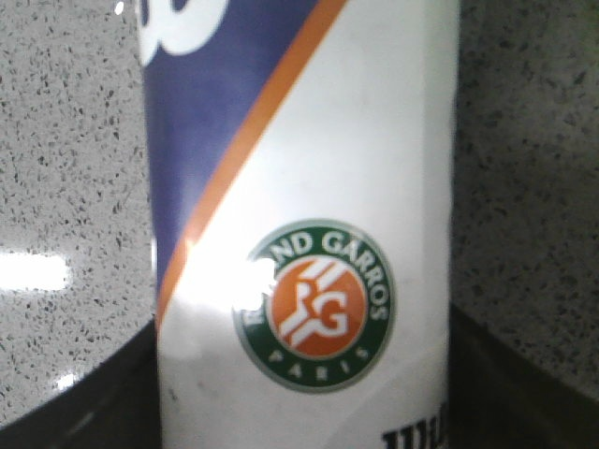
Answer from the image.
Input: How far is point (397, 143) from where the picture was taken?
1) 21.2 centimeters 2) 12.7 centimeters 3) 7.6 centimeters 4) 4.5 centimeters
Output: 3)
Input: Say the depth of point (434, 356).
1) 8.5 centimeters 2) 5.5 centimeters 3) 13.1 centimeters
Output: 1)
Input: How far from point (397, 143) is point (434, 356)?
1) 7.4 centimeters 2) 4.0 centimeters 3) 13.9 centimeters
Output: 2)
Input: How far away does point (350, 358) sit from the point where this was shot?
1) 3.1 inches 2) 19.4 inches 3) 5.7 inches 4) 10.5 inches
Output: 1)
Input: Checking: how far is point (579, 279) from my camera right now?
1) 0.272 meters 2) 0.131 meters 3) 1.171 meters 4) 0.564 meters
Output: 2)
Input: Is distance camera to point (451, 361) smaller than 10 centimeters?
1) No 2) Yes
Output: 2)
